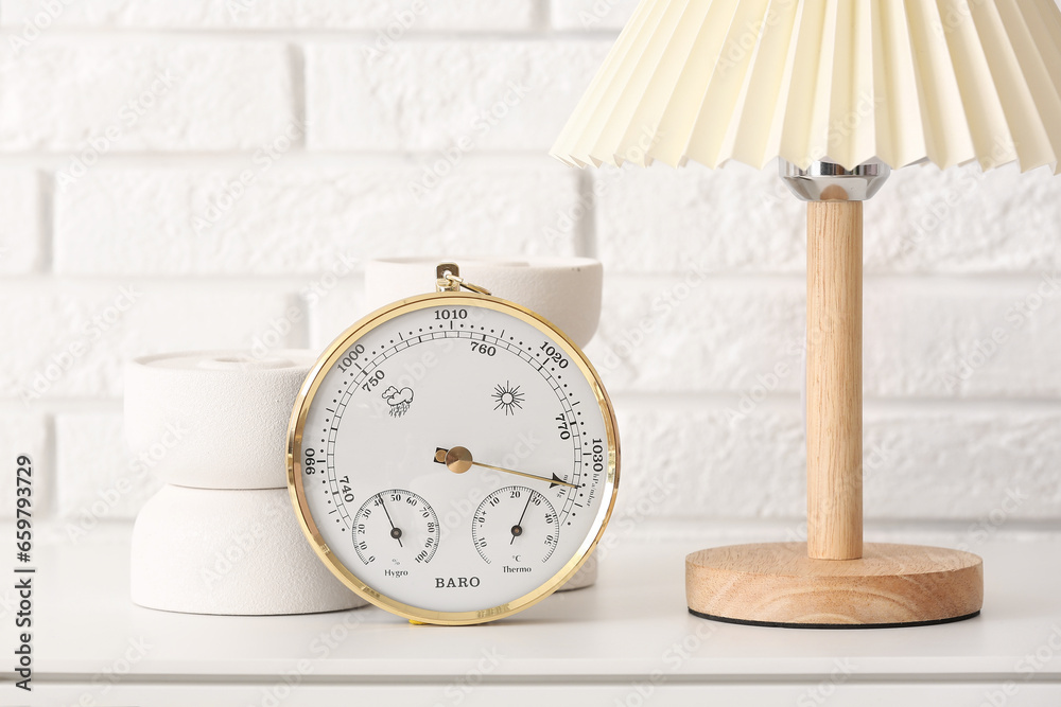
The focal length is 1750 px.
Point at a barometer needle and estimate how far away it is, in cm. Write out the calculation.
Pixel: (466, 462)
Opposite edges: (435, 454), (577, 487)
Size in the image = √((577 - 435)² + (487 - 454)²) = 146 px
Real size ≈ 5.8 cm
Depth = focal length × real size / size in the image = 1750 × 5.8 / 146 = 69.5 cm
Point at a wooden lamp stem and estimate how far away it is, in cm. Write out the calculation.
Pixel: (835, 378)
Opposite edges: (835, 557), (838, 200)
Size in the image = √((838 - 835)² + (557 - 200)²) = 357 px
Real size ≈ 14.6 cm
Depth = focal length × real size / size in the image = 1750 × 14.6 / 357 = 71.6 cm
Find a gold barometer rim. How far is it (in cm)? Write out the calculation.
Pixel: (297, 451)
Opposite edges: (335, 339), (561, 584)
Size in the image = √((561 - 335)² + (584 - 339)²) = 333 px
Real size ≈ 13.3 cm
Depth = focal length × real size / size in the image = 1750 × 13.3 / 333 = 69.9 cm
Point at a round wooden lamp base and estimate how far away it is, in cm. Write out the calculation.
Pixel: (834, 585)
Opposite edges: (685, 585), (983, 587)
Size in the image = √((983 - 685)² + (587 - 585)²) = 298 px
Real size ≈ 11.8 cm
Depth = focal length × real size / size in the image = 1750 × 11.8 / 298 = 69.3 cm
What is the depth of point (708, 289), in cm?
88.7
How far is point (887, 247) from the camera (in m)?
0.877
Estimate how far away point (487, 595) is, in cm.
70.6
